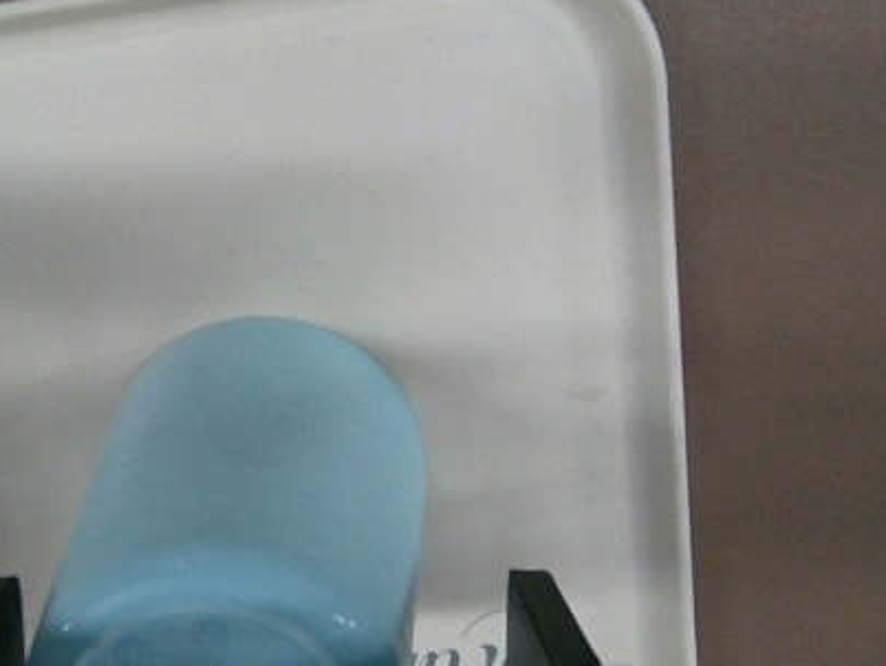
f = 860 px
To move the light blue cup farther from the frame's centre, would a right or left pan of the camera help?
right

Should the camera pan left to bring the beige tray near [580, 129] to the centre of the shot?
no

